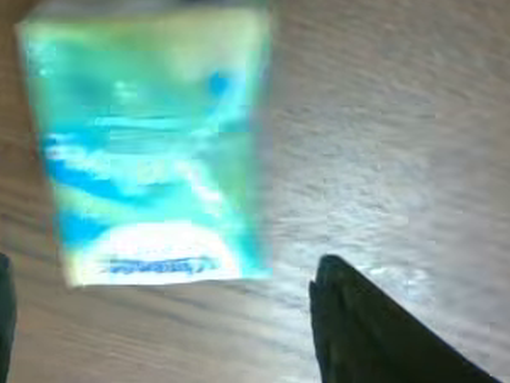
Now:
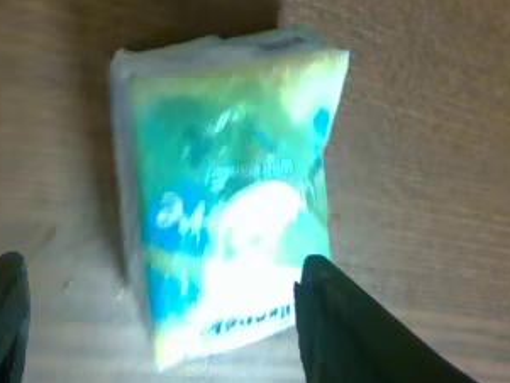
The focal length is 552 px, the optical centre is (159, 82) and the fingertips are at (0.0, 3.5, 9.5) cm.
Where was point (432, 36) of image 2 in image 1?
[443, 0]
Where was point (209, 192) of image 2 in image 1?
[108, 137]
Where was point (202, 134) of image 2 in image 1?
[98, 82]
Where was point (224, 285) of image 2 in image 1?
[127, 225]
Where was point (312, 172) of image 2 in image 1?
[214, 131]
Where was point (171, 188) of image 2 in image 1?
[74, 130]
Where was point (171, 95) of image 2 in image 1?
[67, 42]
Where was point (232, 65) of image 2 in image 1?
[124, 17]
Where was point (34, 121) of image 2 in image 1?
out of view
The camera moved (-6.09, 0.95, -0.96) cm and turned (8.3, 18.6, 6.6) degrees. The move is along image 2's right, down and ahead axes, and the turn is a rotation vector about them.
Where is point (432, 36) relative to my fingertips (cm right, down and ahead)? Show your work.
Same point in image 1: (443, 0)
Lens distortion: small
With the camera's turn undone = (443, 0) rotated by (-8.3, -18.6, -6.6) degrees = (235, 66)
Disparity in x = 235 − 432 = -197 px
Pixels from centre = 235 − 159 = 76 px
Depth = (focal length × move right − pixels from centre × move ahead) / disparity = (552 × (-6.09) − 76 × (-0.96)) / (-197) = (-3361.68 − (-72.96)) / (-197) = -3288.72 / (-197) = 16.7 cm
Right of the camera = (x − centre x) × depth / focal length = (432 − 159) × 16.7 / 552 = 8.3 cm
Down from the camera = (y − centre y) × depth / focal length = (36 − 82) × 16.7 / 552 = -1.4 cm
Offset = (right, down, depth) − fingertips = (8.3, -1.4, 16.7) − (0.0, 3.5, 9.5) = (8.3, -4.9, 7.2) cm
Would closing now pinch that exact spot? no
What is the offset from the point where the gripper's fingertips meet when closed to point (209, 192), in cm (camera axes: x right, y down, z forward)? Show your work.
Same point in image 1: (108, 137)
Lens distortion: small
With the camera's turn undone = (108, 137) rotated by (-8.3, -18.6, -6.6) degrees = (-77, 246)
Disparity in x = -77 − 209 = -286 px
Pixels from centre = -77 − 159 = -236 px
Depth = (focal length × move right − pixels from centre × move ahead) / disparity = (552 × (-6.09) − (-236) × (-0.96)) / (-286) = (-3361.68 − 226.56) / (-286) = -3588.24 / (-286) = 12.5 cm
Right of the camera = (x − centre x) × depth / focal length = (209 − 159) × 12.5 / 552 = 1.1 cm
Down from the camera = (y − centre y) × depth / focal length = (192 − 82) × 12.5 / 552 = 2.5 cm
Offset = (right, down, depth) − fingertips = (1.1, 2.5, 12.5) − (0.0, 3.5, 9.5) = (1.1, -1.0, 3.0) cm
Would closing now pinch that exact spot? no
